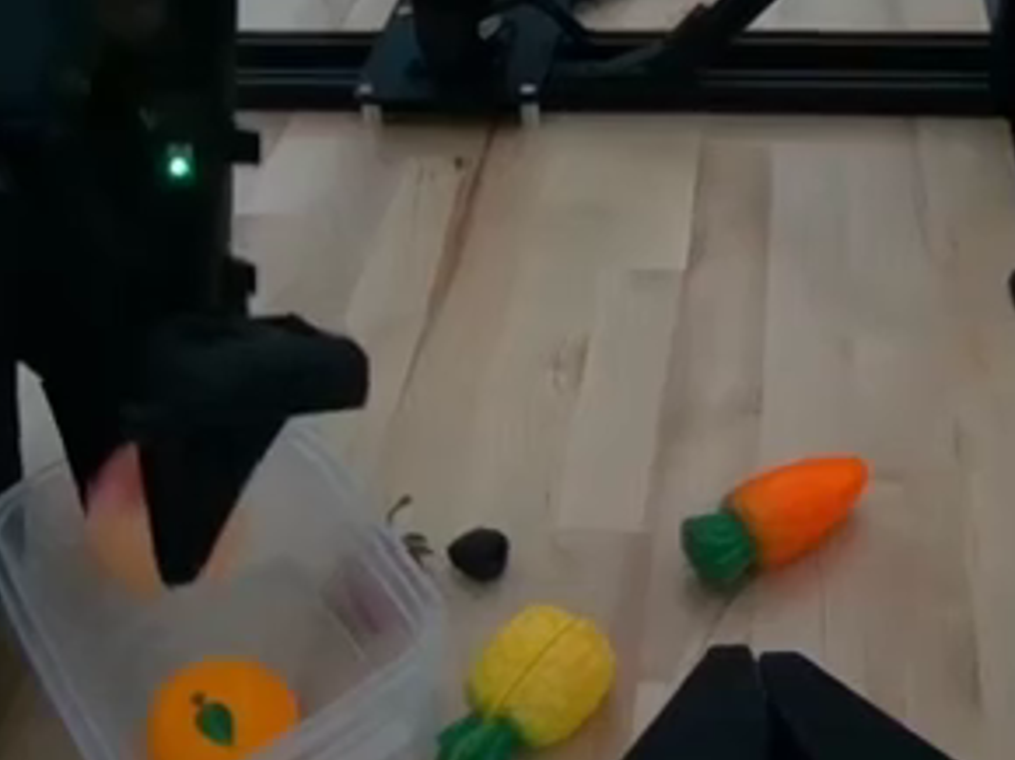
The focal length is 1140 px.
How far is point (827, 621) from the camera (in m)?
0.487
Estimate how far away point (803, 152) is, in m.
0.723
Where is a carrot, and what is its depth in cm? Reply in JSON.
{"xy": [785, 509], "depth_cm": 48.3}
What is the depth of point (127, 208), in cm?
31.0
